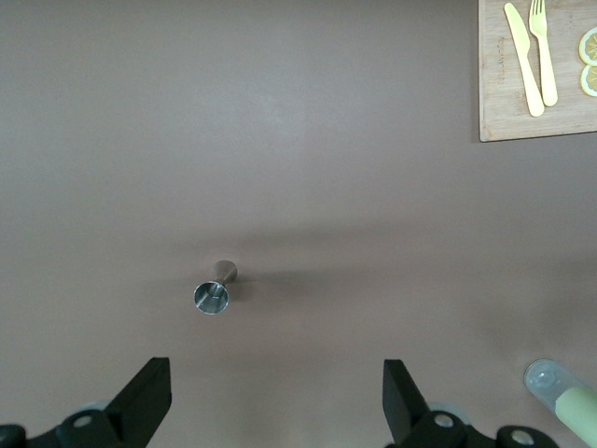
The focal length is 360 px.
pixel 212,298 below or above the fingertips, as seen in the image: above
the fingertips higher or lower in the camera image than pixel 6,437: higher
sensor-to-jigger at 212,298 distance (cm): 51.0
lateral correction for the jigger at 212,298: left
